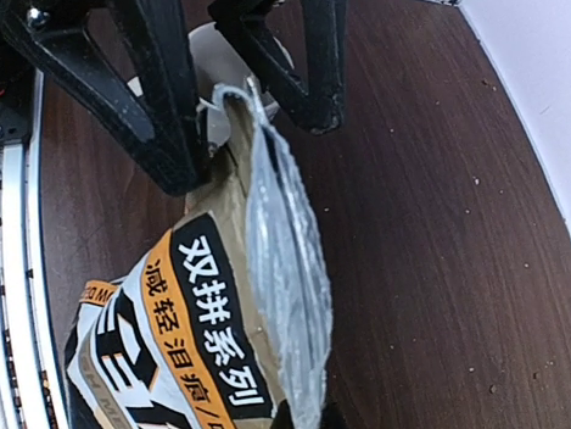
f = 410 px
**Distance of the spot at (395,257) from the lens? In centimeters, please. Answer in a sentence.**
The spot at (395,257) sits about 44.3 cm away.

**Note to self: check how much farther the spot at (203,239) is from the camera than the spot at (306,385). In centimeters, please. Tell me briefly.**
2.6 cm, approximately.

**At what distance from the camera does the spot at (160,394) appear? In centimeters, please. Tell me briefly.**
Close to 13.2 cm.

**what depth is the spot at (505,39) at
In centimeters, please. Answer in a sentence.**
Its depth is about 63.3 cm.

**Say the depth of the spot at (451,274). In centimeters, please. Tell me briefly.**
45.7 cm.

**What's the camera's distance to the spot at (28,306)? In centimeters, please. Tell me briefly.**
Around 31.4 cm.

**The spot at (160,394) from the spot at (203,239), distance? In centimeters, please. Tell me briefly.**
Looks like 6.7 cm.

